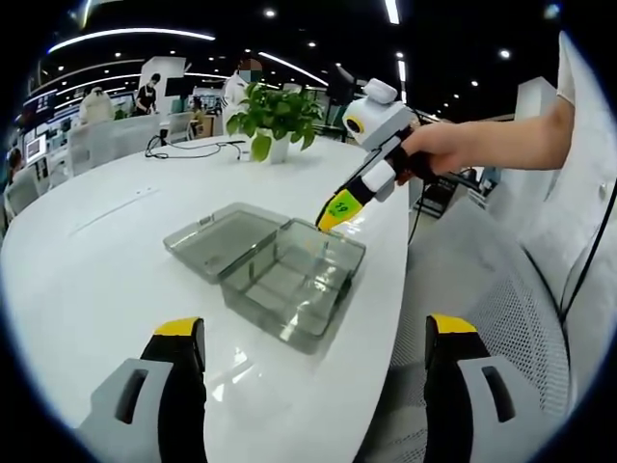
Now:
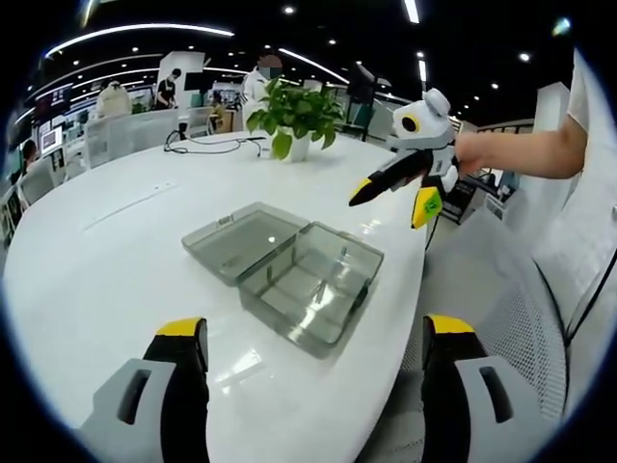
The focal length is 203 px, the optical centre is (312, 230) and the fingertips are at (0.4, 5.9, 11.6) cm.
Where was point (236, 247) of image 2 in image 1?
[218, 246]
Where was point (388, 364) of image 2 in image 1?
[381, 359]
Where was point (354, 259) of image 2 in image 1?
[336, 254]
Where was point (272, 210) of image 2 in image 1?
[252, 209]
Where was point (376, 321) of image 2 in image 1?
[361, 313]
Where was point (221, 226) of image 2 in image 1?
[202, 226]
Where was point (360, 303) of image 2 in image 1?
[344, 295]
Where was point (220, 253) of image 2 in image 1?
[202, 252]
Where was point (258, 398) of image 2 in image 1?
[249, 397]
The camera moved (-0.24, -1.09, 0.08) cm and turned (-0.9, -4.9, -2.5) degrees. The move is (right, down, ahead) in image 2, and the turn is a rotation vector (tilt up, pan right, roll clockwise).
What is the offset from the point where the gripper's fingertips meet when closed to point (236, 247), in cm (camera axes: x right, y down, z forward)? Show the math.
In image 1: (218, 246)
Lens distortion: small
Corrected for the turn = (218, 246) rotated by (0.9, 4.9, 2.5) degrees = (238, 239)
Disparity in y = 239 - 247 = -8 px, too small to triangulate
Estimated depth ~ 25.4 cm
Right of the camera ~ -10.0 cm
Down from the camera ~ 2.3 cm
From the fingertips = (right, down, depth) - fingertips = (-10.0, 2.3, 25.4) - (0.4, 5.9, 11.6) = (-10.4, -3.6, 13.8) cm
If I closed now, would that point be between the fingertips? no
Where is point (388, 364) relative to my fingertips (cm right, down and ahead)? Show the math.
In image 1: (381, 359)
Lens distortion: too large to triangulate
Estimated depth ~ 17.5 cm
Right of the camera ~ 8.3 cm
Down from the camera ~ 14.6 cm
From the fingertips = (right, down, depth) - fingertips = (8.3, 14.6, 17.5) - (0.4, 5.9, 11.6) = (7.9, 8.7, 5.9) cm
If I closed now, would that point be between the fingertips? no
